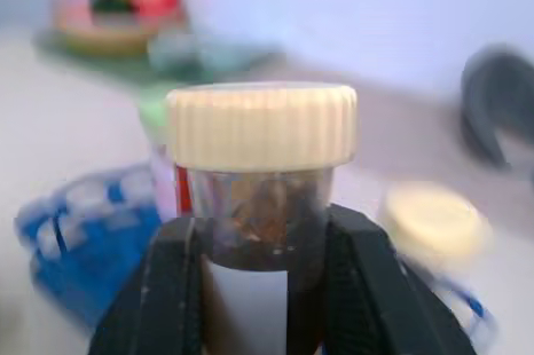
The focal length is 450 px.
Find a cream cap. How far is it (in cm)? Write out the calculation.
Pixel: (248, 127)
Opposite edges: (170, 127), (355, 127)
Size in the image = 355 - 170 = 185 px
Real size ~ 3.0 cm
Depth = focal length * real size / size in the image = 450 * 3.0 / 185 = 7.3 cm
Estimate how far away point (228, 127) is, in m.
0.069
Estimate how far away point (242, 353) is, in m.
0.078
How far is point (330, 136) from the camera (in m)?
0.070
